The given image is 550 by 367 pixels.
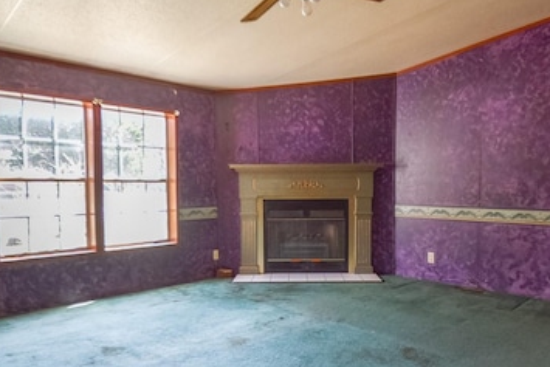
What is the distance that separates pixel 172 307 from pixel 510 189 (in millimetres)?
3357

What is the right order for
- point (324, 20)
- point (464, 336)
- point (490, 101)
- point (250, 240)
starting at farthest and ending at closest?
point (250, 240) > point (490, 101) > point (324, 20) > point (464, 336)

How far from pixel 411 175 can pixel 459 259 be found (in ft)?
3.55

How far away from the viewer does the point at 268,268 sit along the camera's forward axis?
5.42 metres

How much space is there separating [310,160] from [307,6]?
2.89 m

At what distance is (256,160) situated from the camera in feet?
18.3

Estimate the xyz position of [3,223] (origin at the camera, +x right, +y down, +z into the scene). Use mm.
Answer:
(-2365, 367, 4103)

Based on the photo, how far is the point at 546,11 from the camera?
385 cm

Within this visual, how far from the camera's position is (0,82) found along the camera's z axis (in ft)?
13.3

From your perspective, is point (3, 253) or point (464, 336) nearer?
point (464, 336)

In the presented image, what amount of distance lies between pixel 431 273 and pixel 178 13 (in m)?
3.60

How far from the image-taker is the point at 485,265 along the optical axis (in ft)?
14.4

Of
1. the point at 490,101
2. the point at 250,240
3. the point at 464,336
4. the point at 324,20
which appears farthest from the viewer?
the point at 250,240

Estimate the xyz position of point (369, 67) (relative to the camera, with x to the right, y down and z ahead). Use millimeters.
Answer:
(1056, -1267, 5025)

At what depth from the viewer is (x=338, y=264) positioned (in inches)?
209

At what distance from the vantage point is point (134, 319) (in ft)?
12.1

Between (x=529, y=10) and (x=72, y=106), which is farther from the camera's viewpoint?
(x=72, y=106)

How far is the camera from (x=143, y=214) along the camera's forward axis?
504cm

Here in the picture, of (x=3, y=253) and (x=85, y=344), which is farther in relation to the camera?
(x=3, y=253)

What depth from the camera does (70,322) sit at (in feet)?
12.0

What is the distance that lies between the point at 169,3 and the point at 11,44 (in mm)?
1561

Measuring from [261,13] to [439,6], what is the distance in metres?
1.57

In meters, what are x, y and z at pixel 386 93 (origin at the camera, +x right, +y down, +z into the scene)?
(1.33, -1.04, 5.32)
